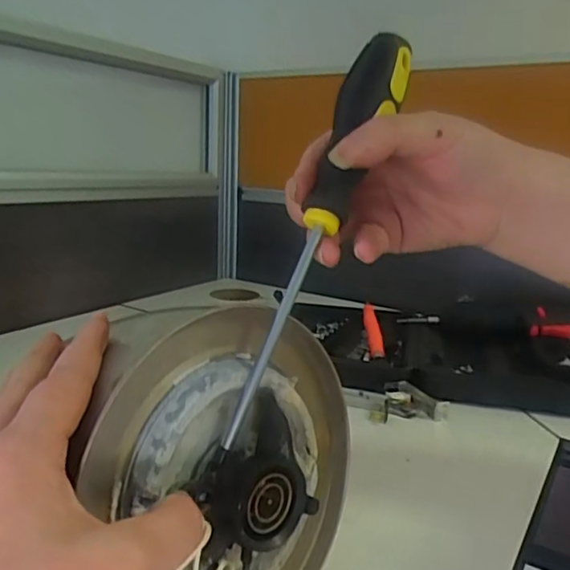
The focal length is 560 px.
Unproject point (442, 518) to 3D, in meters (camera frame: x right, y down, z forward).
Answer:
(0.102, 0.151, 0.364)

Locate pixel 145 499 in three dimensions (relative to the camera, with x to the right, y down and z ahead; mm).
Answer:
(-51, 79, 207)

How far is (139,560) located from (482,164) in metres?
0.22

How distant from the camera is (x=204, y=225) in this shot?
96.8 centimetres

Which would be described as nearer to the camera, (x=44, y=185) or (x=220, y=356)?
(x=220, y=356)

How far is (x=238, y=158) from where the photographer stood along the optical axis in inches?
41.45

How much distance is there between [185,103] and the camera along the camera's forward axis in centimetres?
89.9

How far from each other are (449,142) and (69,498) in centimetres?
21.2

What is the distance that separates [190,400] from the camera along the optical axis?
22.3 cm

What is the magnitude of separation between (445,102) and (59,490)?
80.1cm

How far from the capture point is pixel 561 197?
0.951 feet

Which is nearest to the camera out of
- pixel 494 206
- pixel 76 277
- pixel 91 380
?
pixel 91 380

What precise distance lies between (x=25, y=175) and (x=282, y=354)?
549 mm

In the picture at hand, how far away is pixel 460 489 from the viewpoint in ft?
1.31

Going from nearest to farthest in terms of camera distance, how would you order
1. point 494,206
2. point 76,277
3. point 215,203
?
point 494,206 < point 76,277 < point 215,203

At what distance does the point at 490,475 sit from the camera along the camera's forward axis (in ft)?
1.37

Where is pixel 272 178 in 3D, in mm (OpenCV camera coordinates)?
(-24, -202, 1071)

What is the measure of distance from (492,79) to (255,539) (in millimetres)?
693

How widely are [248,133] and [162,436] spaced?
86.8 centimetres

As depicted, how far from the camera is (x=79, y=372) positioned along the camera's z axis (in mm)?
203

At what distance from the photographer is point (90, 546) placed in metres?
0.15

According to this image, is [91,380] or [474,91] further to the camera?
[474,91]
